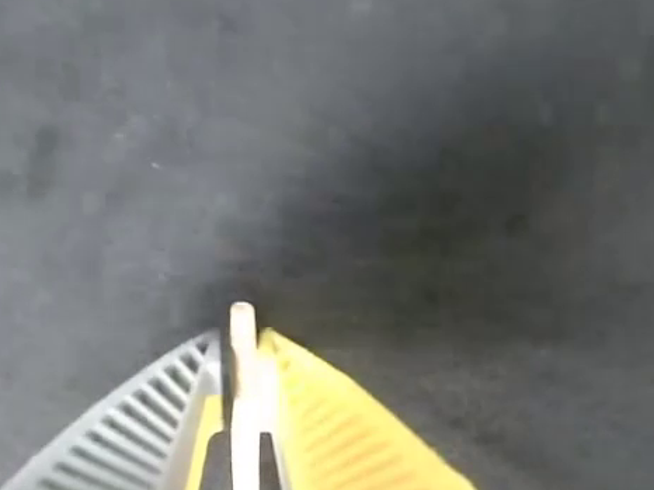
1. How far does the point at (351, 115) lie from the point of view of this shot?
108 mm
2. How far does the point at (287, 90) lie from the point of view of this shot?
105 mm
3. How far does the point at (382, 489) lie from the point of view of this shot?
88 mm
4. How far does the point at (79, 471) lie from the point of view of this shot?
86 mm
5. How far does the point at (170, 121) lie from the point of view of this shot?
108 mm
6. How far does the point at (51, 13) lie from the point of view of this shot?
97 mm
